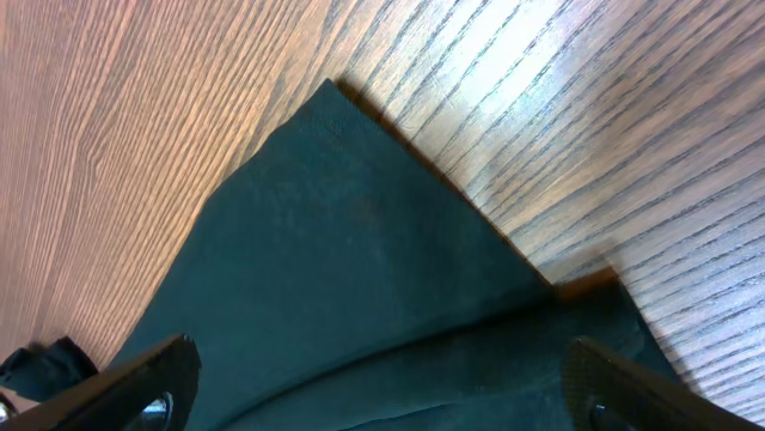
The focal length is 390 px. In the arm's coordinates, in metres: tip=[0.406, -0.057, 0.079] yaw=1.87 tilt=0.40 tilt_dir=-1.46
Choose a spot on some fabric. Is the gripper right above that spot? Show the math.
Fabric: pixel (371, 317)
Where the gripper would land: (455, 232)
Offset right in the image ~ -0.040 m
Offset up in the image ~ -0.054 m
Image right, in the arm's axes = (cos(yaw), sin(yaw)) = (cos(1.87), sin(1.87)) = (-0.295, 0.956)
Image up, in the arm's axes = (-sin(yaw), cos(yaw)) = (-0.956, -0.295)
Move = offset right * image right + offset up * image up = -0.040 * (-0.295, 0.956) + (-0.054) * (-0.956, -0.295) = (0.063, -0.022) m
New position = tip + move = (0.406, -0.057) + (0.063, -0.022) = (0.469, -0.079) m
Distance to move = sqrt(0.063**2 + (-0.022)**2) = 0.067 m
Lined up (within 0.02 m)? 0.067 >= 0.02, so no
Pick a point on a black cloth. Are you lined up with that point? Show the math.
Black cloth: pixel (41, 371)
Where the gripper would land: (455, 232)
Offset right in the image ~ -0.368 m
Offset up in the image ~ -0.197 m
Image right, in the arm's axes = (cos(yaw), sin(yaw)) = (cos(1.87), sin(1.87)) = (-0.295, 0.956)
Image up, in the arm's axes = (-sin(yaw), cos(yaw)) = (-0.956, -0.295)
Move = offset right * image right + offset up * image up = -0.368 * (-0.295, 0.956) + (-0.197) * (-0.956, -0.295) = (0.297, -0.294) m
New position = tip + move = (0.406, -0.057) + (0.297, -0.294) = (0.703, -0.351) m
Distance to move = sqrt(0.297**2 + (-0.294)**2) = 0.418 m
Lined up (within 0.02 m)? 0.418 >= 0.02, so no
